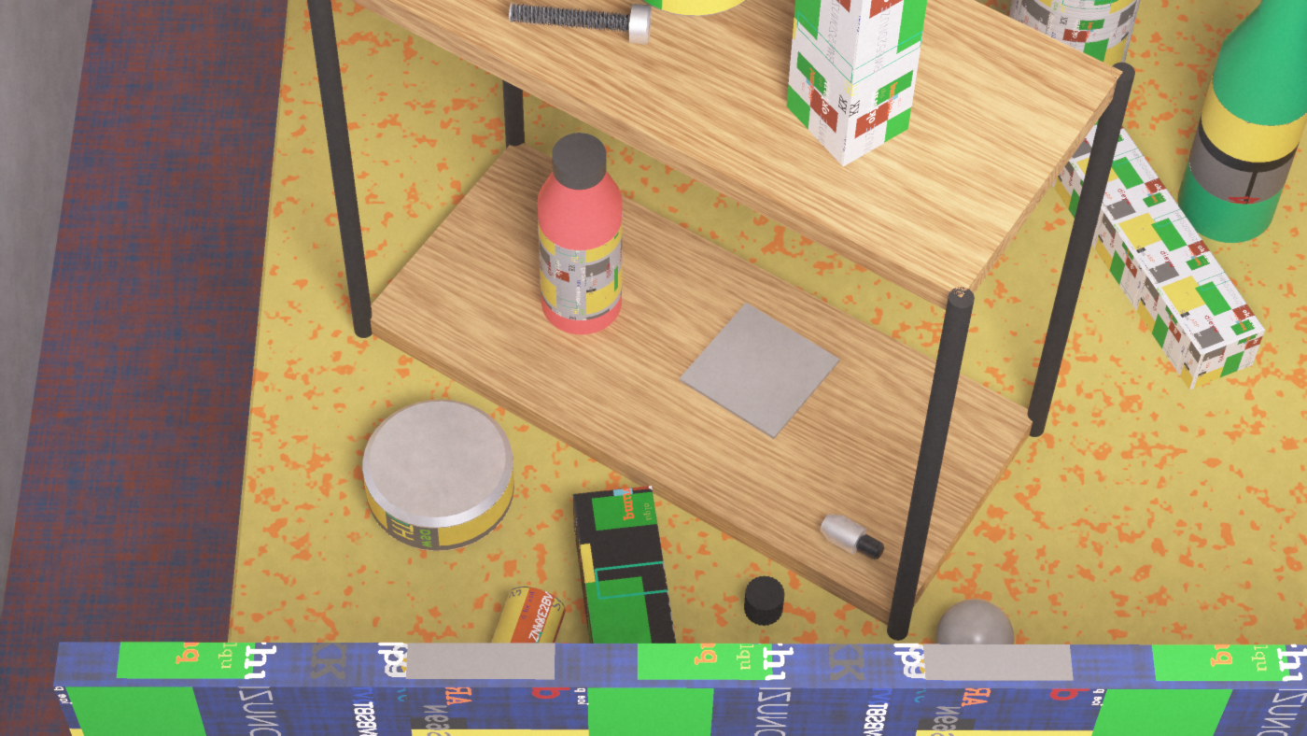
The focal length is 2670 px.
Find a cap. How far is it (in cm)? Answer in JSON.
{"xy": [764, 601], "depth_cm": 147.8}
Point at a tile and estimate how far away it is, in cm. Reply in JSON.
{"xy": [759, 370], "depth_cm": 156.2}
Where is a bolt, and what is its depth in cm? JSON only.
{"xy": [588, 19], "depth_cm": 129.1}
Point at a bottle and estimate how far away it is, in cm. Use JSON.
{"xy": [580, 238], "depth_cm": 149.7}
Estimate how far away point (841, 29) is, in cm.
118.9
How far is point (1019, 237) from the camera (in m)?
1.640
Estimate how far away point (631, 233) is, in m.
1.619
